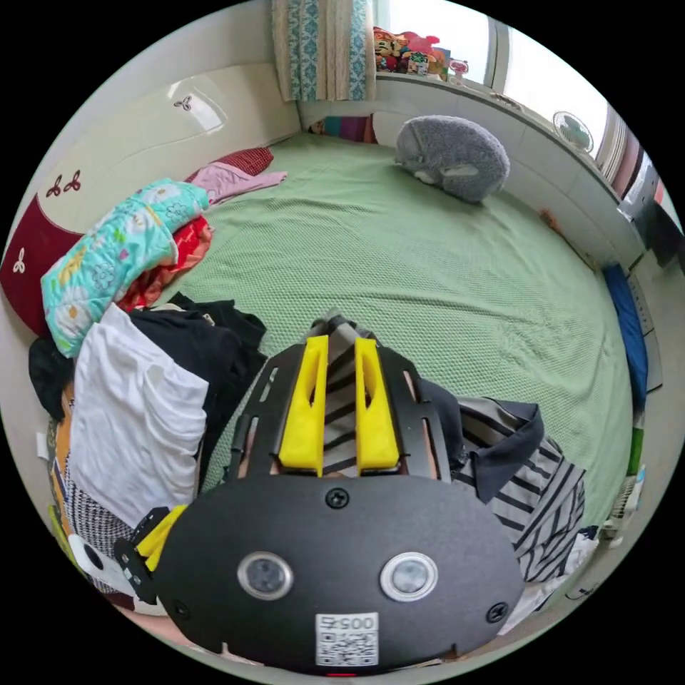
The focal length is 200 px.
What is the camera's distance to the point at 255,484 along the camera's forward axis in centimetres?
4.7

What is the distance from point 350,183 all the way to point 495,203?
0.565 meters

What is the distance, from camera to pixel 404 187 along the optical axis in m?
0.494

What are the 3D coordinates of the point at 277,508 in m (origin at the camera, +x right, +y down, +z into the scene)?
(-0.018, 0.044, 0.042)

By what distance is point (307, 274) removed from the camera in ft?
1.086

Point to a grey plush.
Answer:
[453, 153]

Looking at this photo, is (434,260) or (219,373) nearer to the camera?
(219,373)

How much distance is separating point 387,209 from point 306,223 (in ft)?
0.681

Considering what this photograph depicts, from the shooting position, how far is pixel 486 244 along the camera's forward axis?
0.405 metres

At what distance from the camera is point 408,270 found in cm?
34.1

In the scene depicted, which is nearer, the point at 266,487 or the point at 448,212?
the point at 266,487

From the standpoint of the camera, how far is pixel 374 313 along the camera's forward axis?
30.1 centimetres

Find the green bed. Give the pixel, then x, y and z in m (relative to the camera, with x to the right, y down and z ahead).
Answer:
(428, 271), at (0.158, -0.145, 0.344)

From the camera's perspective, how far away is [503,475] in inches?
7.83

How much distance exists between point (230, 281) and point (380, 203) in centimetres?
41.8

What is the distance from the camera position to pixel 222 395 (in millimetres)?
208

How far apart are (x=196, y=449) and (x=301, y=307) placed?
9.37 inches

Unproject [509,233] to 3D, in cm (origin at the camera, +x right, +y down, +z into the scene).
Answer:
(51.8, -35.8, 43.6)

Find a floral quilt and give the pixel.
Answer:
(114, 250)

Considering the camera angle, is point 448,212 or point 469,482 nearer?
point 469,482
